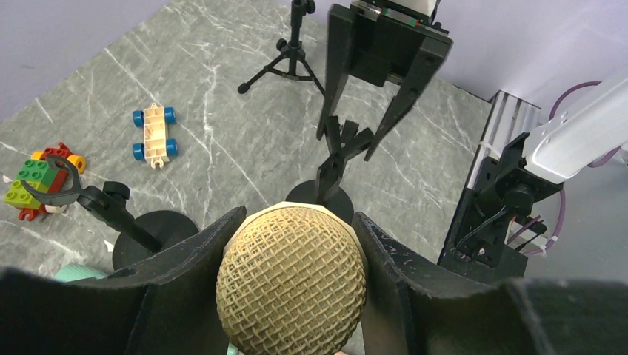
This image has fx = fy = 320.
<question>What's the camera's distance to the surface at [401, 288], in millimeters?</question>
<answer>68 millimeters</answer>
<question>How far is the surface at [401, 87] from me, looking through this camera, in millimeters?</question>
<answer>270 millimeters</answer>
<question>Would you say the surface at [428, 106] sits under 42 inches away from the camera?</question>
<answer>Yes</answer>
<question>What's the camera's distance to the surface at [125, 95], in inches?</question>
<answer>22.0 inches</answer>
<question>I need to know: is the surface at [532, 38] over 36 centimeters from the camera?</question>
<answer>Yes</answer>
